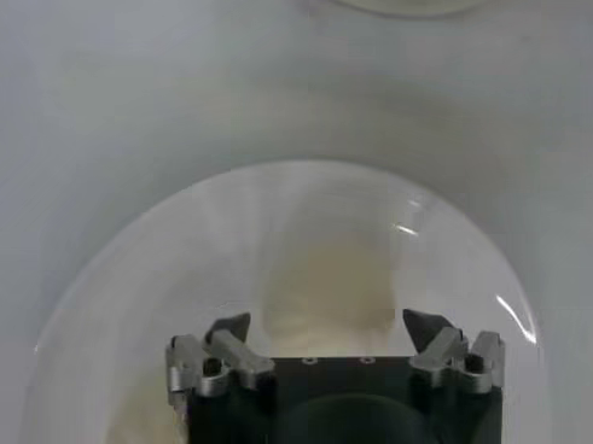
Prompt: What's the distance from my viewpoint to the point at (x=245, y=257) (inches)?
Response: 9.2in

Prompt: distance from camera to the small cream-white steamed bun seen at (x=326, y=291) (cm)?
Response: 24.3cm

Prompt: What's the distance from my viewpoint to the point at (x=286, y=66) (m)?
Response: 0.246m

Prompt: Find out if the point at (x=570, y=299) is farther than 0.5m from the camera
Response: No

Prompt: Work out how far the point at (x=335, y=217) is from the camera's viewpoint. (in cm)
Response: 23.6cm

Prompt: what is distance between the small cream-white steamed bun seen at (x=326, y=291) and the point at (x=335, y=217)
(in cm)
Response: 4.6cm

